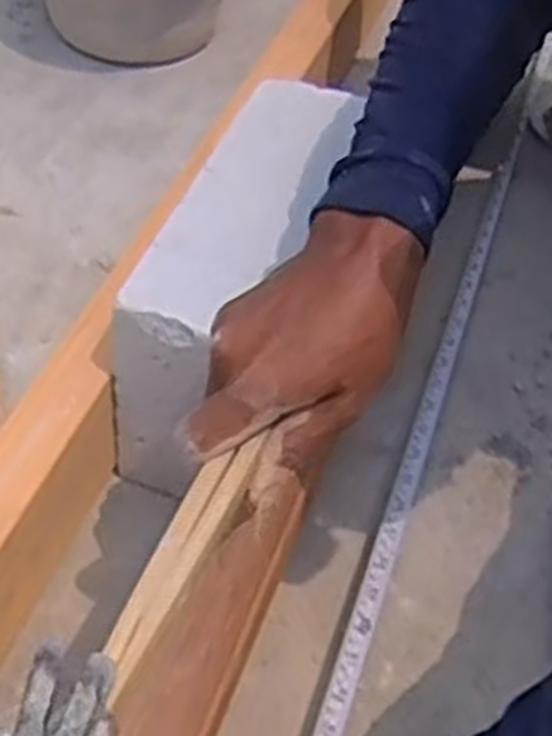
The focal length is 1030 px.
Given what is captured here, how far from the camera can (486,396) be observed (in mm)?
870

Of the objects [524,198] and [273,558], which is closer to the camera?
[273,558]

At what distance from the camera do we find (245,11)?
4.092 feet

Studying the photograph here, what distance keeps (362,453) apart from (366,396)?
32.6 cm

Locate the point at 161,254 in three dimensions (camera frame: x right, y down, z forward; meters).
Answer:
(-0.074, -0.074, 0.663)

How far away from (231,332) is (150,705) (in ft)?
0.682

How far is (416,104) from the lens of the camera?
0.543 m

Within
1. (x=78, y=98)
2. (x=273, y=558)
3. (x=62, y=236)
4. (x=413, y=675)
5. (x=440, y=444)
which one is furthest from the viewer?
(x=78, y=98)

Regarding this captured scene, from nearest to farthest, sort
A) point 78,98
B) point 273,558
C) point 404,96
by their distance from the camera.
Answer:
point 404,96 < point 273,558 < point 78,98

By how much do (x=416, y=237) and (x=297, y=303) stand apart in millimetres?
73

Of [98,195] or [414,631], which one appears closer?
[414,631]

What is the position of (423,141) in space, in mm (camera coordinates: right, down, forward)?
(77, -117, 528)

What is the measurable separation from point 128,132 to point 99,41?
123mm

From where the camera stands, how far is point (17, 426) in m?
0.666

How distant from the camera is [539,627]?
745mm

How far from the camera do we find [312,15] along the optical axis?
1024 mm

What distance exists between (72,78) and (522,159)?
48.7cm

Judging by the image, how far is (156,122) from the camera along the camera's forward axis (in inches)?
42.17

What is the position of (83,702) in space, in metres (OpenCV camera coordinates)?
(-0.069, 0.118, 0.377)

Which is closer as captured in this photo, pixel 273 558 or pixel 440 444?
pixel 273 558

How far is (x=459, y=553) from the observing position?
78.2cm

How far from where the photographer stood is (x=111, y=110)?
3.506 feet

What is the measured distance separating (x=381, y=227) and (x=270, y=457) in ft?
0.416
